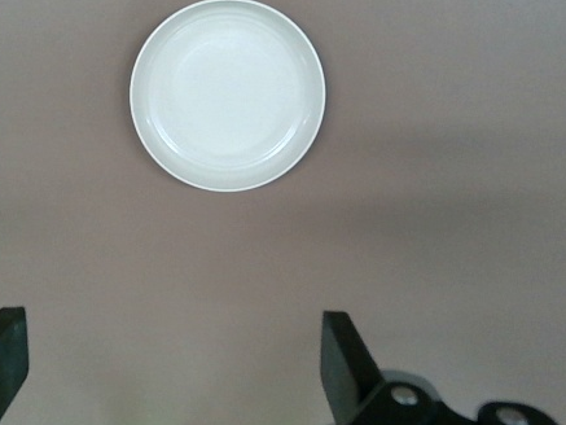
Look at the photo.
- Say the depth of the beige plate at [228, 92].
- 20.8 in.
- lateral/vertical alignment correction for the beige plate at [228, 92]
- 1.3 in to the right; 2.6 in up.
